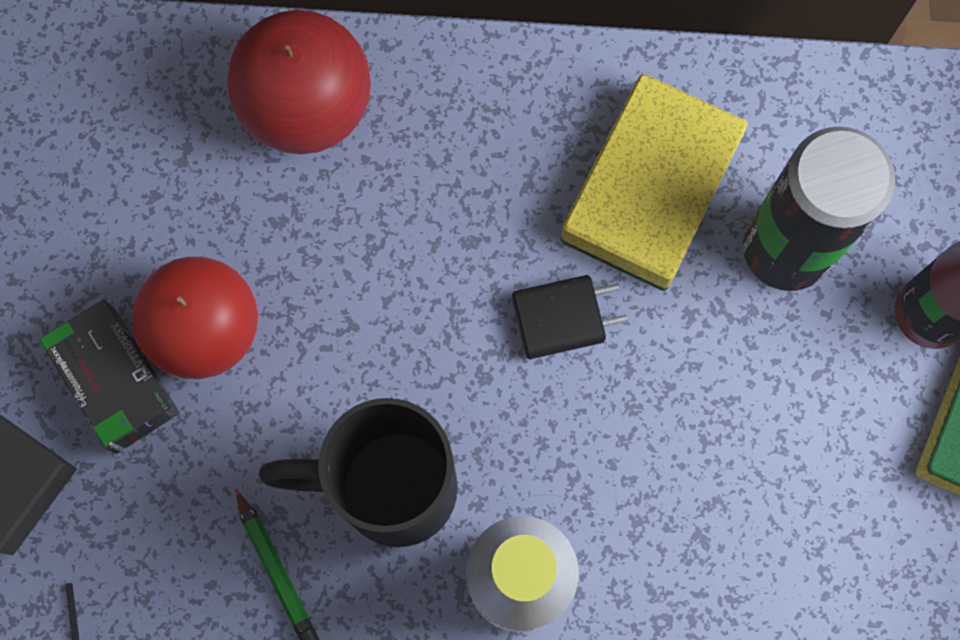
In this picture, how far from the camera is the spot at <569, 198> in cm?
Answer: 81.9
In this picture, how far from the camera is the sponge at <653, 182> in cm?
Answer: 79.0
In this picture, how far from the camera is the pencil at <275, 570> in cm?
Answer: 76.0
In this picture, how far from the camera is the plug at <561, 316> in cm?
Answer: 78.8
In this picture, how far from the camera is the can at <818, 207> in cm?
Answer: 67.7
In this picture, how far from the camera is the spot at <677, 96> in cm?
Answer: 80.2
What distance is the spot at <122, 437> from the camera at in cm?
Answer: 76.3
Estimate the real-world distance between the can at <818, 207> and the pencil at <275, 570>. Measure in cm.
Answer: 35.0
